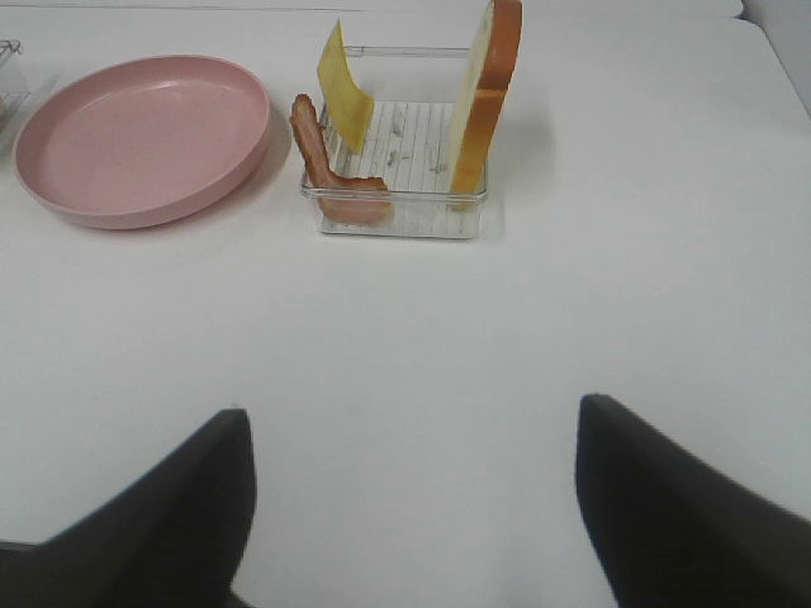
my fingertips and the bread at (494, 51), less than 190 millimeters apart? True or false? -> False.
